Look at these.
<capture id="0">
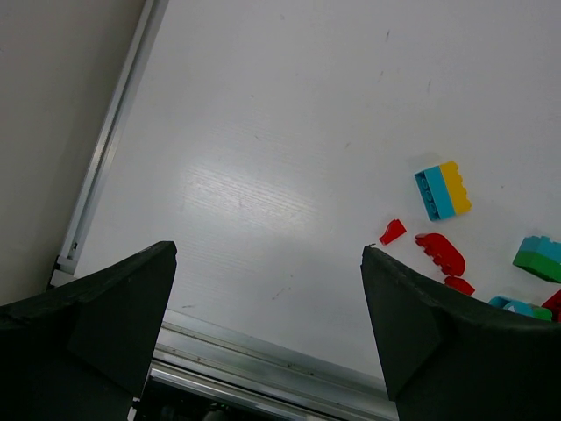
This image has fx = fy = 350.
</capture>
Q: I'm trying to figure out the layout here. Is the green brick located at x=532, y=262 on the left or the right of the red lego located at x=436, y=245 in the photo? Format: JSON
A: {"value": "right"}
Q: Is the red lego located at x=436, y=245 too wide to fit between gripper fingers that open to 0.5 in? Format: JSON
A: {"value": true}
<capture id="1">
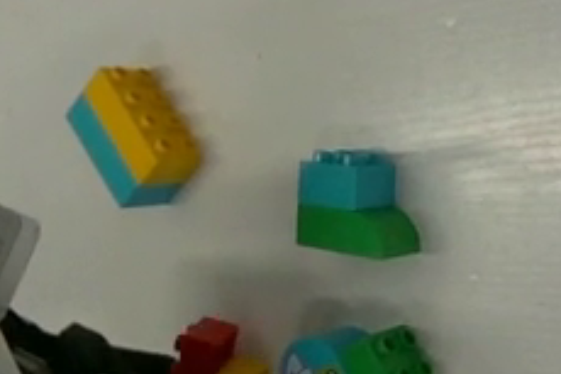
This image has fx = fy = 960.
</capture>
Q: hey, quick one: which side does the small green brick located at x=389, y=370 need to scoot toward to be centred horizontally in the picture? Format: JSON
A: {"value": "left"}
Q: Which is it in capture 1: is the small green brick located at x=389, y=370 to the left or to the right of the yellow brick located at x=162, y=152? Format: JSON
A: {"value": "right"}
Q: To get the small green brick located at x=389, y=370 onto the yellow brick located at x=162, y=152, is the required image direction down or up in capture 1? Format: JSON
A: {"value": "up"}
